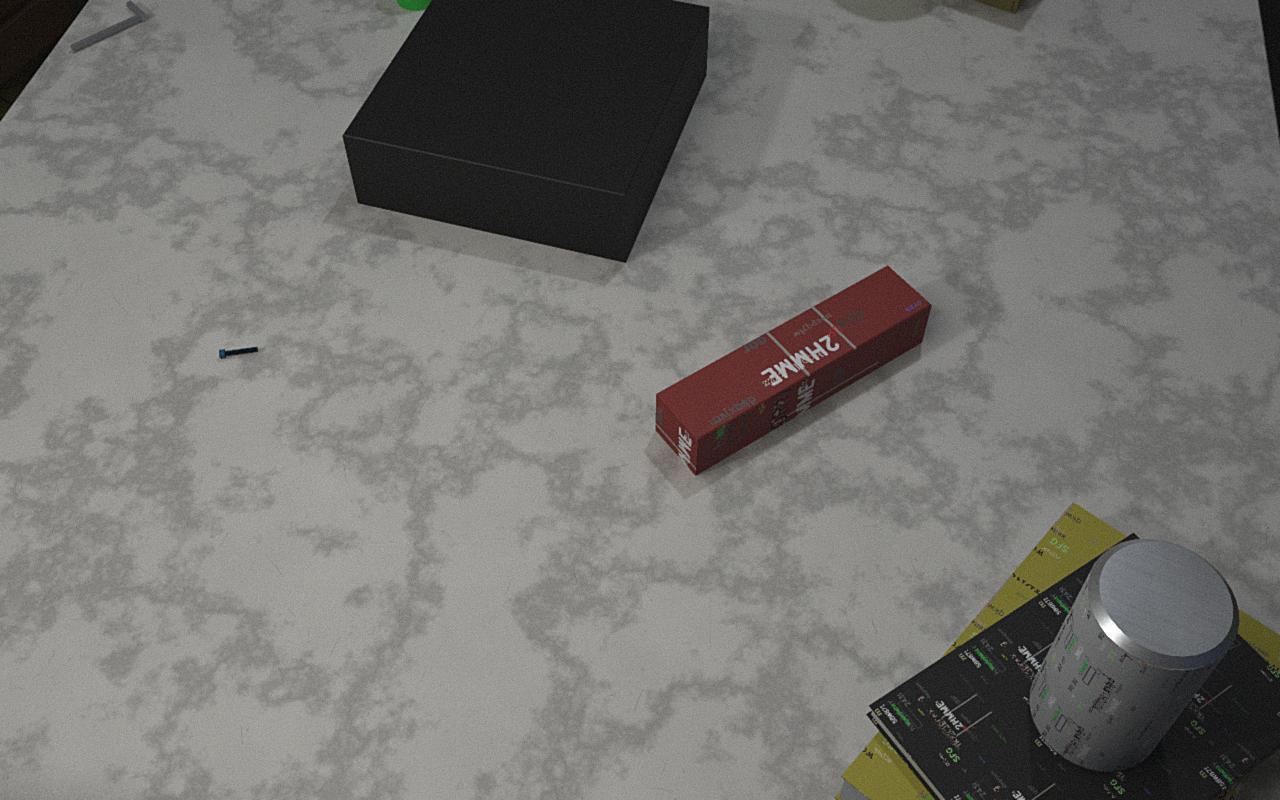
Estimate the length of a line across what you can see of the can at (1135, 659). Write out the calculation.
Physical span ≈ 6.4 cm
Edge pixels: (1070, 610), (1189, 700)
Span in pixels = √((1189 − 1070)² + (700 − 610)²) = 149 px
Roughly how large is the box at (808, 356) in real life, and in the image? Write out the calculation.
Physical span ≈ 19.4 cm
Edge pixels: (665, 441), (917, 293)
Span in pixels = √((917 − 665)² + (441 − 293)²) = 292 px
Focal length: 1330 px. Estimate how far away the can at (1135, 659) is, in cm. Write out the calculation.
Distance from the camera = focal length × physical span / span in pixels = 1330 × 6.4 / 149 = 57.1 cm
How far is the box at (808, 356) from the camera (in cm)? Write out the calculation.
Distance from the camera = focal length × physical span / span in pixels = 1330 × 19.4 / 292 = 88.4 cm
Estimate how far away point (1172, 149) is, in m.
1.01
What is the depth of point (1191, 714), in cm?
68.9
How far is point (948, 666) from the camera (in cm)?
70.6
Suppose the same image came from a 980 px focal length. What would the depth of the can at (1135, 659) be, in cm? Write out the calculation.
Distance from the camera = focal length × physical span / span in pixels = 980 × 6.4 / 149 = 42.1 cm
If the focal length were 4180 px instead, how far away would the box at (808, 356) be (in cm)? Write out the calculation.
Distance from the camera = focal length × physical span / span in pixels = 4180 × 19.4 / 292 = 277.7 cm
